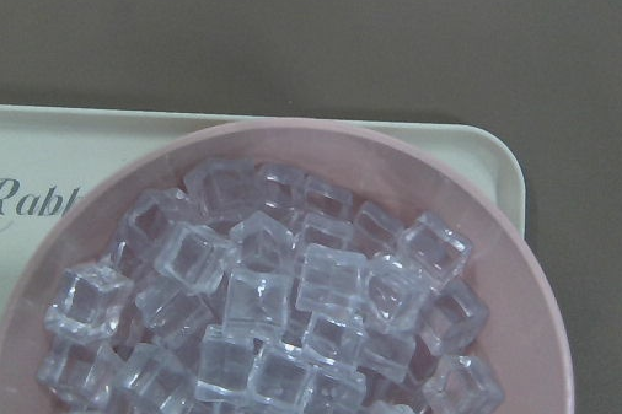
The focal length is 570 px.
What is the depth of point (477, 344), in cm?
24.0
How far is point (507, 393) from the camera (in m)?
0.227
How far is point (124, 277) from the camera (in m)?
0.220
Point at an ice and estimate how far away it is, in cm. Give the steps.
Pixel: (92, 292)
Edge pixels: (74, 339), (103, 264)
Span in the image = sqrt((103 - 74)^2 + (339 - 264)^2) = 80 px
Physical span: about 2.9 cm
Depth = focal length * physical span / span in the image = 570 * 2.9 / 80 = 20.7 cm
